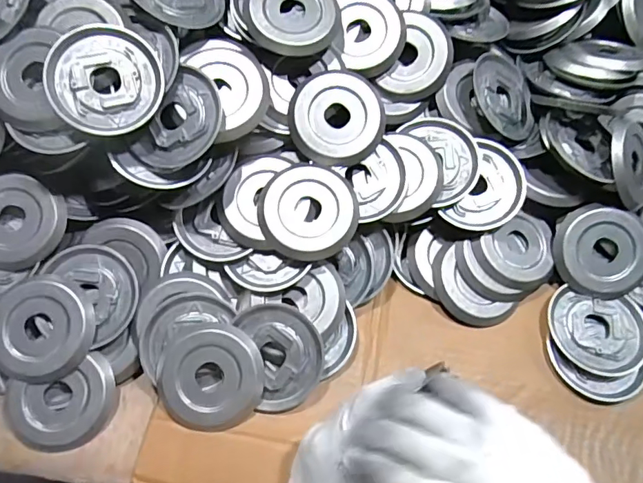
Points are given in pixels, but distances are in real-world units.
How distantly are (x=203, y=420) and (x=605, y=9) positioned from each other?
553mm

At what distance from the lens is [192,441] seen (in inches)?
15.48

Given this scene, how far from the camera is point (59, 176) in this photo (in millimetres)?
435

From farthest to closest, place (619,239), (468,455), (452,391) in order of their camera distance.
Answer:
(619,239)
(452,391)
(468,455)

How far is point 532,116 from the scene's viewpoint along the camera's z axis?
0.481 meters

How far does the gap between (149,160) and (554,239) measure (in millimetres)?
368

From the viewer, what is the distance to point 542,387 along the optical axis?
415 millimetres

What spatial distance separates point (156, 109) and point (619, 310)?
43.9 cm

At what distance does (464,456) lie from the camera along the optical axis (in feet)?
0.935

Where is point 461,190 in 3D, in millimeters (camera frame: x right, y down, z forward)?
(127, -47, 444)

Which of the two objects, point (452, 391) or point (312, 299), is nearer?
point (452, 391)

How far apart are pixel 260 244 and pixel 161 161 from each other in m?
0.106

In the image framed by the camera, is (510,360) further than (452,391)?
Yes

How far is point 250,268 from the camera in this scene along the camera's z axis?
422 mm

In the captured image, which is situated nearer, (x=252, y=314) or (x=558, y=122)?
(x=252, y=314)

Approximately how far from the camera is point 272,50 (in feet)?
1.451

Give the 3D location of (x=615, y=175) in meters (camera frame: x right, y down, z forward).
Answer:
(0.256, -0.057, 0.426)

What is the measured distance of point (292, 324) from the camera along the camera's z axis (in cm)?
40.5

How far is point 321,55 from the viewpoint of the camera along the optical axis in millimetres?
449

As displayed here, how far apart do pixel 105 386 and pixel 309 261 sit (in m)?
0.196

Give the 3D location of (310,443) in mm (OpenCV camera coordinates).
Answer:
(-8, 143, 347)

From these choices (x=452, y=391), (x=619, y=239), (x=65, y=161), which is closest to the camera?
(x=452, y=391)

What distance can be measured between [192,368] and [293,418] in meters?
0.092
